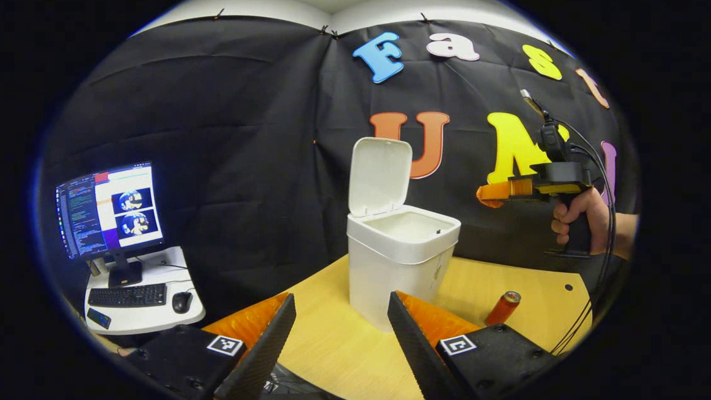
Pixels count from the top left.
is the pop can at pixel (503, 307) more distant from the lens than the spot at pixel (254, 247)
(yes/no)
No

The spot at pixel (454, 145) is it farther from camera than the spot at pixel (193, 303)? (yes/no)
Yes

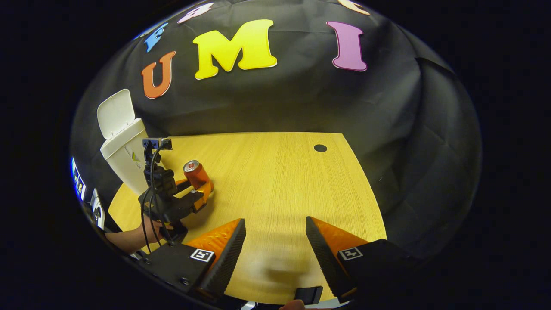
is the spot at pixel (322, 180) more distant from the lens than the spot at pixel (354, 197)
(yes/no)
Yes

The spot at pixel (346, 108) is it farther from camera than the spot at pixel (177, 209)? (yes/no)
Yes

